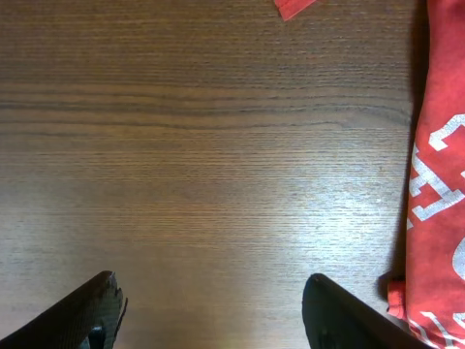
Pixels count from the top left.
Query: From the wrist camera's point of view, how high or low is the red lettered shirt located at <463, 295> relative to the gripper's aim?
Result: Shift 105 mm down to line up.
Query: How far does the hand need to go straight ahead to be even with the red lettered shirt located at <463, 295>?
Result: It's 101 mm.
Query: The gripper needs to line up with the red lettered shirt located at <463, 295>; what side-to-side move does that take?
Result: 186 mm right, more or less.
